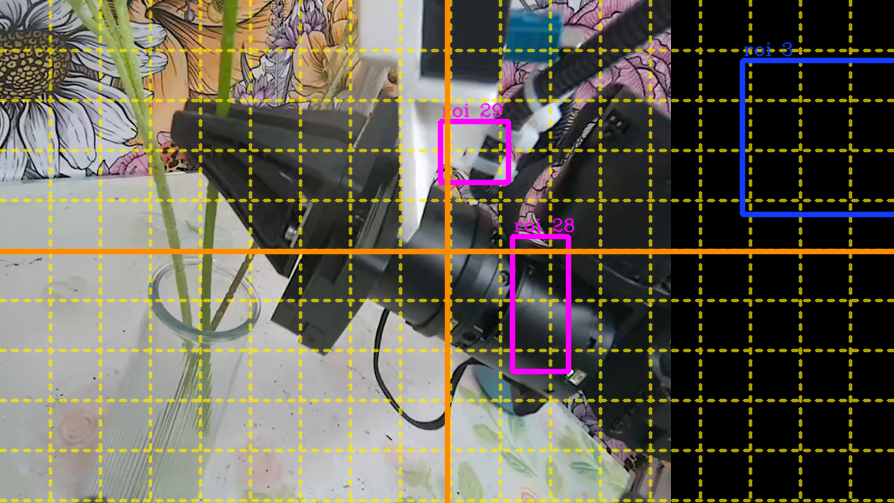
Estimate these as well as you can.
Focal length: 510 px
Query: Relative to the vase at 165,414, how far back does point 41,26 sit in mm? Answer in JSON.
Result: {"estimate_mm": 239}
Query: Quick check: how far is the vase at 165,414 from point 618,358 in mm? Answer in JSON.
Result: {"estimate_mm": 257}
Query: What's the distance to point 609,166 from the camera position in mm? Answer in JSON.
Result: {"estimate_mm": 178}
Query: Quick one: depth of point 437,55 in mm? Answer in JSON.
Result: {"estimate_mm": 153}
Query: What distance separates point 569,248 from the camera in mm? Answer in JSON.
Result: {"estimate_mm": 192}
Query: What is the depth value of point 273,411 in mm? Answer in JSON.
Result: {"estimate_mm": 526}
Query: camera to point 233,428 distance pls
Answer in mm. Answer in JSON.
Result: {"estimate_mm": 495}
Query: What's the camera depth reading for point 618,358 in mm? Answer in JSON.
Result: {"estimate_mm": 215}
